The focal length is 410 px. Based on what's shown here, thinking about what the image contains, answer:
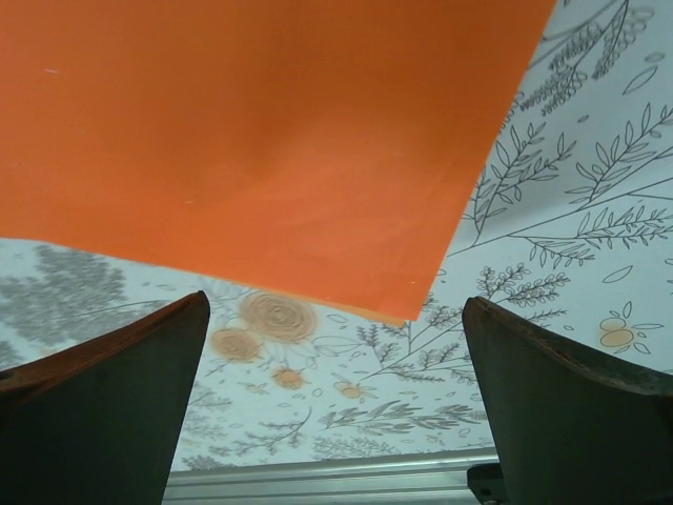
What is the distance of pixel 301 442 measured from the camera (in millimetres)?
297

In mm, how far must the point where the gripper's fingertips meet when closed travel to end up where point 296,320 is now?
66

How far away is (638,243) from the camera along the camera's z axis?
150 mm

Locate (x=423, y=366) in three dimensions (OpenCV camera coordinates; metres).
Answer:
(0.045, 0.061, 0.217)

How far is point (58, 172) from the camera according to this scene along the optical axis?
173 mm

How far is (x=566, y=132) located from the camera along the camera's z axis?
13.0 cm

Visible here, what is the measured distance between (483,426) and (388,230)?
0.501 ft

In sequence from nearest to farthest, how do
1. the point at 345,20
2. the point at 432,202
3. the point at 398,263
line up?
the point at 345,20, the point at 432,202, the point at 398,263

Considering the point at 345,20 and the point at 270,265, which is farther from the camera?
the point at 270,265

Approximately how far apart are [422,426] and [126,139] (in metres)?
0.225

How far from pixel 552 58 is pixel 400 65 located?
4.3 centimetres

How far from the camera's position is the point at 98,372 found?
3.25 inches

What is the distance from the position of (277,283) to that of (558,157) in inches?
4.97

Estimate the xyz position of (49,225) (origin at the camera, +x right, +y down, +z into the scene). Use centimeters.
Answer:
(-13.7, -1.2, 19.4)

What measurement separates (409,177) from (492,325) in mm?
59

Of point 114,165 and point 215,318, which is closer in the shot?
point 114,165

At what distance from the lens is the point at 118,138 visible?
0.518 ft

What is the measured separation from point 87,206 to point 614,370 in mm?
200

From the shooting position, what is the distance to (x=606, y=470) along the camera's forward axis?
71 millimetres

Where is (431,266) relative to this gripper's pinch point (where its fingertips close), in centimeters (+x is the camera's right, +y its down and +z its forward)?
(4.1, -1.3, 2.3)

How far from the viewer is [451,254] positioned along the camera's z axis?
0.550ft

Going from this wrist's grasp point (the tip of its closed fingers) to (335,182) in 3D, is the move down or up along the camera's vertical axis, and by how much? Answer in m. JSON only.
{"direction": "up", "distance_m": 0.045}

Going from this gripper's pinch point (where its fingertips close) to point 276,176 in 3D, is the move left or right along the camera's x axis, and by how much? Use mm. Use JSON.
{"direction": "left", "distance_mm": 22}

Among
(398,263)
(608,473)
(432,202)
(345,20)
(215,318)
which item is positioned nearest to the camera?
(608,473)

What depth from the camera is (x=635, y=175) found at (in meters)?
0.135

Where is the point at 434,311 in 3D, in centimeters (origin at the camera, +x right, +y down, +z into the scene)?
(4.4, 2.8, 19.1)

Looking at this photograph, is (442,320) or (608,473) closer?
(608,473)
